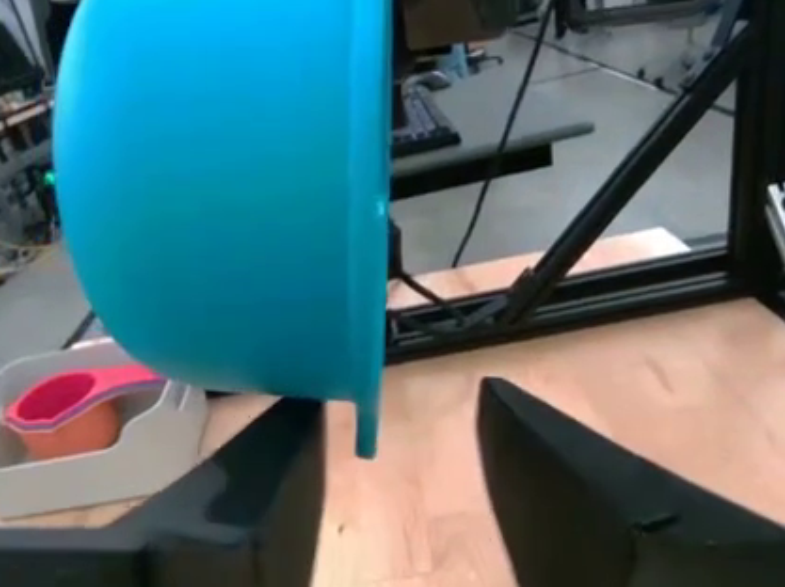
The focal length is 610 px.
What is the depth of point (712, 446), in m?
0.412
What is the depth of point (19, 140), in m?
4.574
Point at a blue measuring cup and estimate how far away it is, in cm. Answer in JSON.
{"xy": [221, 136], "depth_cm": 7.5}
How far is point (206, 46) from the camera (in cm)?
7.5
